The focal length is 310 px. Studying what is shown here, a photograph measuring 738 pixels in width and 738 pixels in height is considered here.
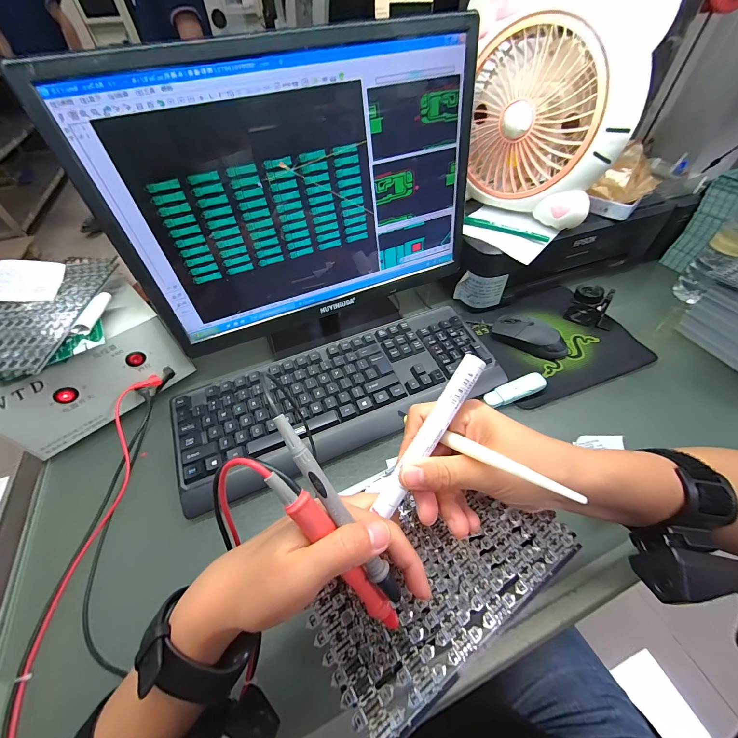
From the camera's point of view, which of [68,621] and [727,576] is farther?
[68,621]

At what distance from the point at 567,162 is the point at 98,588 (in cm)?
74.3

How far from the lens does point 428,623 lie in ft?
0.688

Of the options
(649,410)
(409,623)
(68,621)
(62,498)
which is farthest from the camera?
(649,410)

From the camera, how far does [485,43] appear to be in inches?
16.27

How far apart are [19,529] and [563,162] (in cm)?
80.7

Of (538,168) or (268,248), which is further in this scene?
(538,168)

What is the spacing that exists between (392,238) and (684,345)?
487mm

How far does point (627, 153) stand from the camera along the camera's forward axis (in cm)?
50.1

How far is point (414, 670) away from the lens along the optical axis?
0.195 metres

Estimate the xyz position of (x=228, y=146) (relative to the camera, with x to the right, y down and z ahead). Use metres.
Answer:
(-0.312, -0.495, 0.696)

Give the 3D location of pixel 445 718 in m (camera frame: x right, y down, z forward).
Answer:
(0.095, 0.430, 0.385)

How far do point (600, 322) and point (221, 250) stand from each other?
57.3cm

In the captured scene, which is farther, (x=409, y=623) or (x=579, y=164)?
(x=579, y=164)

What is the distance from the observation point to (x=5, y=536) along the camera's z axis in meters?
0.346

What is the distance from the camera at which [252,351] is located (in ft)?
1.744

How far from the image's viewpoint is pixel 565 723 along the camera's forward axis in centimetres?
37.6

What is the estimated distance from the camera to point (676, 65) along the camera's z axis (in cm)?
56.9

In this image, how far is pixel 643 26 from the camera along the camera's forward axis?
0.338 metres

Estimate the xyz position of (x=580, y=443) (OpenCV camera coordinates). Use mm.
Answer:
(257, 90, 381)

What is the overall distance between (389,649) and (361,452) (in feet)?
0.688

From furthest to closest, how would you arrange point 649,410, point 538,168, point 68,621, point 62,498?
point 649,410, point 538,168, point 62,498, point 68,621
